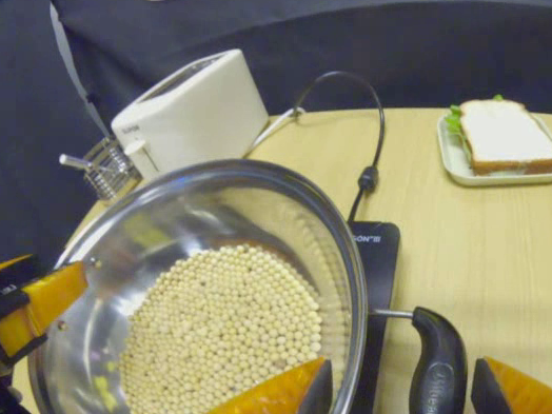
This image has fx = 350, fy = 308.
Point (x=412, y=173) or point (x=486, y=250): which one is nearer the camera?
point (x=486, y=250)
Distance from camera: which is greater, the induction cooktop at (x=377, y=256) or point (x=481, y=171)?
point (x=481, y=171)
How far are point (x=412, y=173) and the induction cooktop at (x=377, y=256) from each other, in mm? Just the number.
179
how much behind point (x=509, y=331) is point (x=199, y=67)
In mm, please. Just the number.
319
